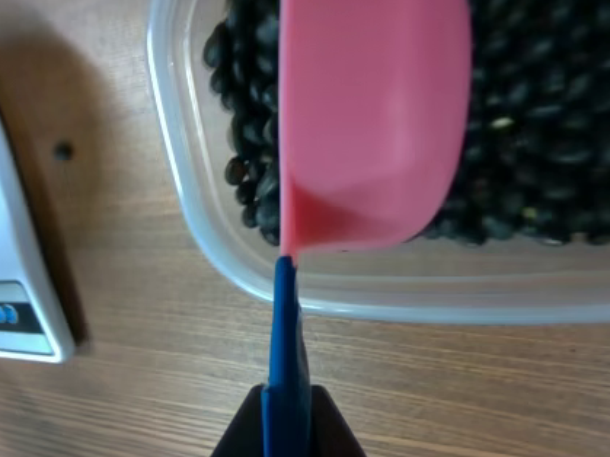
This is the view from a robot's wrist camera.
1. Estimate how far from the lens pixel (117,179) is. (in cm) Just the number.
25.7
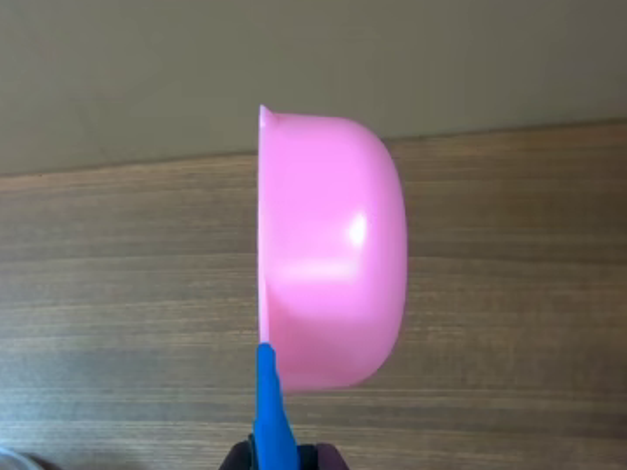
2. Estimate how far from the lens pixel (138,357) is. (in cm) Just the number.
40.8
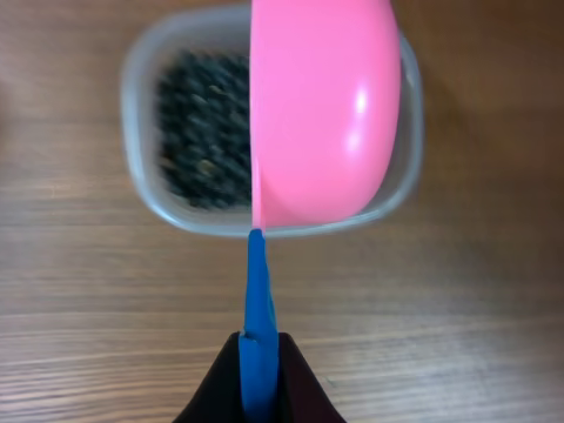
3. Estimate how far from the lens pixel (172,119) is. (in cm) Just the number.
21.3
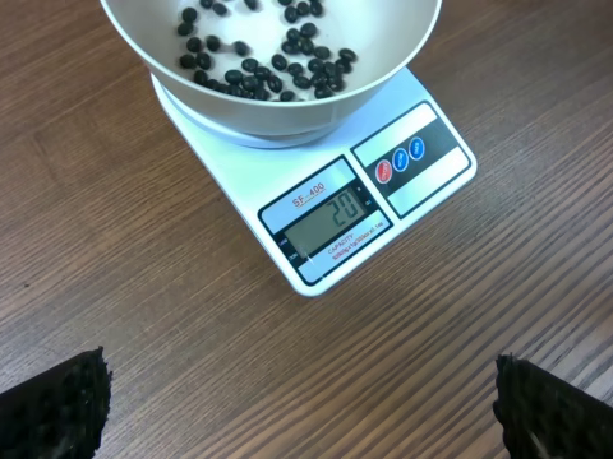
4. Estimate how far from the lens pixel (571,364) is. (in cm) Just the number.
27.0
